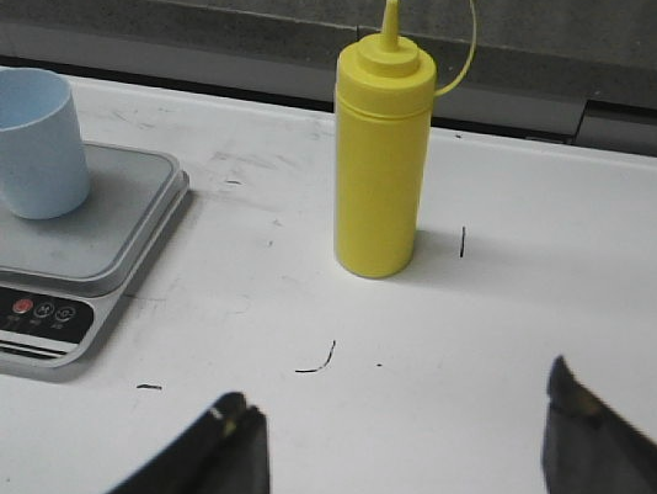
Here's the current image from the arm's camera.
Seen from the camera, is the motion left or right when the hand shifts sideways from where the cup is to where the bottle at pixel x=386, y=76 is? Answer in JSON.
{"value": "right"}

If the bottle at pixel x=386, y=76 is struck on the side facing away from the cup, which way does it get knocked from the camera's view, left or right? Answer in JSON.
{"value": "left"}

Scanning the photo bottom row first and moving up, which gets encountered earlier, the bottle at pixel x=386, y=76 or the cup? Answer in JSON.
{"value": "the cup"}

For a person standing where the camera is and facing the same way, which hand, left or right, is nearer to the scale at pixel x=69, y=266? Answer in JSON.
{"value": "left"}

If the image is covered over from the top downward, is the cup hidden before the bottle at pixel x=386, y=76? Answer in JSON.
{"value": "no"}

